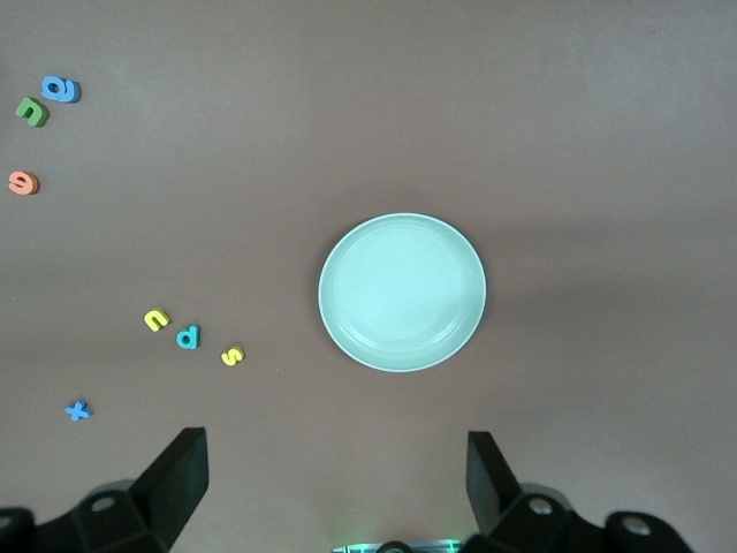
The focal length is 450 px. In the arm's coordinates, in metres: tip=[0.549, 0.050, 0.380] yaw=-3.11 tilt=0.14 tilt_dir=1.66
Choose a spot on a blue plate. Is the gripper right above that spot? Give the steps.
Blue plate: at (403, 281)
Going straight down, the gripper lands at: (355, 246)
Gap right in the image ≈ 0.058 m
Gap up in the image ≈ -0.045 m
Image right, in the arm's axes = (cos(yaw), sin(yaw)) = (cos(-3.11), sin(-3.11)) = (-1.000, -0.032)
Image up, in the arm's axes = (-sin(yaw), cos(yaw)) = (0.032, -1.000)
Move = gap right · image right + gap up · image up = 0.058 · (-1.000, -0.032) + (-0.045) · (0.032, -1.000) = (-0.059, 0.043) m
New position = tip + move = (0.549, 0.050) + (-0.059, 0.043) = (0.490, 0.093) m
Distance to move = √((-0.059)² + 0.043²) = 0.073 m
Lined up (within 0.02 m)? 0.073 ≥ 0.02, so no
